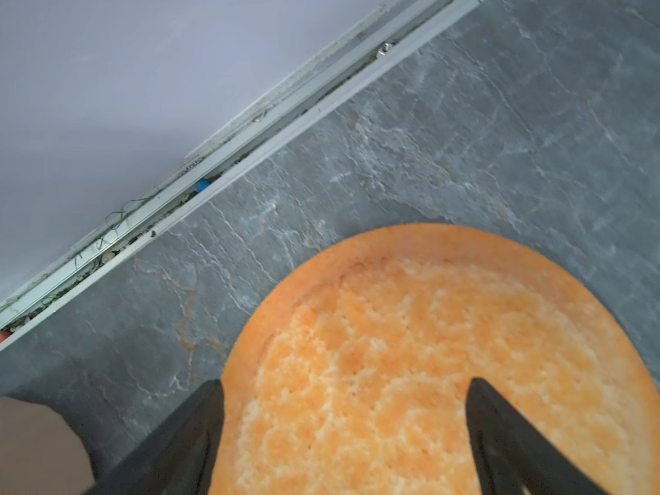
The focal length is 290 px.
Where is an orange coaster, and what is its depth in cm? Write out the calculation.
Location: (420, 307)
Endpoints: (228, 359), (640, 359)
Apparent size = 640 - 228 = 412 px
Physical size ≈ 19.8 cm
Depth = focal length · physical size / apparent size = 290 · 19.8 / 412 = 13.9 cm
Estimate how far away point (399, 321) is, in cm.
14.3
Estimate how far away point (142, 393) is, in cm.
15.8
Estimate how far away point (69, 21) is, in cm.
11.2
